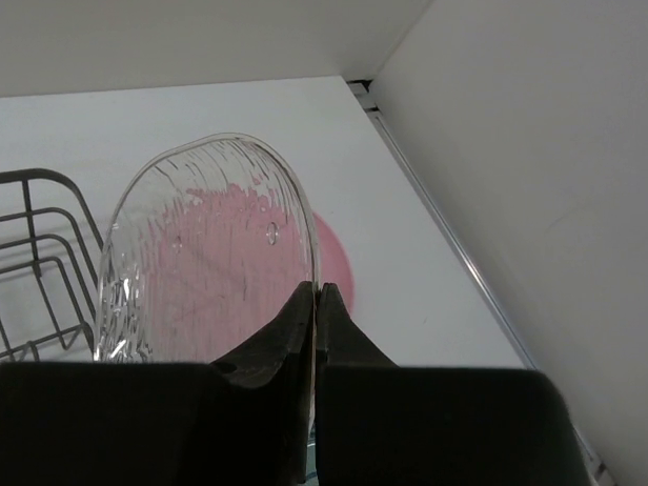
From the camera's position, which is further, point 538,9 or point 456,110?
point 456,110

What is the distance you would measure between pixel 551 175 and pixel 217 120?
1.377 feet

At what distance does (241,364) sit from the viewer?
7.8 centimetres

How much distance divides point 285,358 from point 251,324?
0.319 feet

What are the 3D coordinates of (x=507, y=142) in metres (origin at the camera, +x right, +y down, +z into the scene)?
(0.247, -0.135, 0.545)

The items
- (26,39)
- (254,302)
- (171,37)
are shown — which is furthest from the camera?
(171,37)

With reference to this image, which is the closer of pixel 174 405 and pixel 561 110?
pixel 174 405

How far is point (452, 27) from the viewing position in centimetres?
56.1

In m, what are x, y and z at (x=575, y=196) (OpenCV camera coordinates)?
(0.311, -0.058, 0.497)

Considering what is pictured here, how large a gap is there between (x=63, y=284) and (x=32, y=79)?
7.86 inches

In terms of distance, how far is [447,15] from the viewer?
22.13 inches

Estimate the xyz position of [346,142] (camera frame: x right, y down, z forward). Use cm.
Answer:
(3.2, -14.0, 57.3)

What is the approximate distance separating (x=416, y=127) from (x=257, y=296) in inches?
21.62

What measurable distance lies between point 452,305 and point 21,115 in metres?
0.510

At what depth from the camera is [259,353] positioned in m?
0.084

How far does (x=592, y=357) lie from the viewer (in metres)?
0.533

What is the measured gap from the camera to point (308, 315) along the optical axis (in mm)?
110

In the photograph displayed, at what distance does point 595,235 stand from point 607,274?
5.0cm

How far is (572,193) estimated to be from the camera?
500 mm

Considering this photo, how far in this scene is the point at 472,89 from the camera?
22.18 inches

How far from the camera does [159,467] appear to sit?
0.029 metres

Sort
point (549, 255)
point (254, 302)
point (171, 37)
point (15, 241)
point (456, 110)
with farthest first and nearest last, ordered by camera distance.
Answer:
point (456, 110), point (549, 255), point (171, 37), point (15, 241), point (254, 302)

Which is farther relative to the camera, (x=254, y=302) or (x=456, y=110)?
(x=456, y=110)
